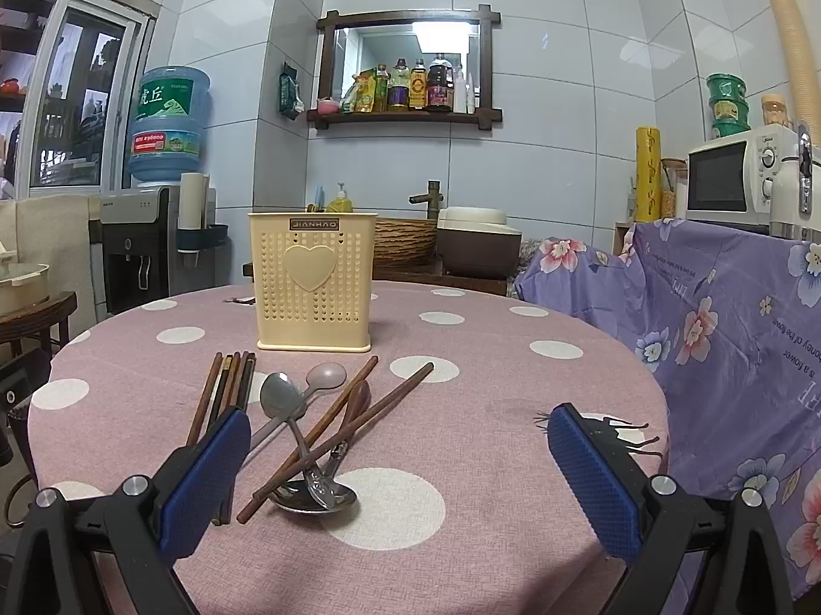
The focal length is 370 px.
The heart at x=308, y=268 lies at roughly 38.6 cm from the camera.
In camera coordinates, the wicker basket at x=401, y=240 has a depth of 104.8 cm.
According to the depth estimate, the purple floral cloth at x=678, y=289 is 77.4 cm from the camera.
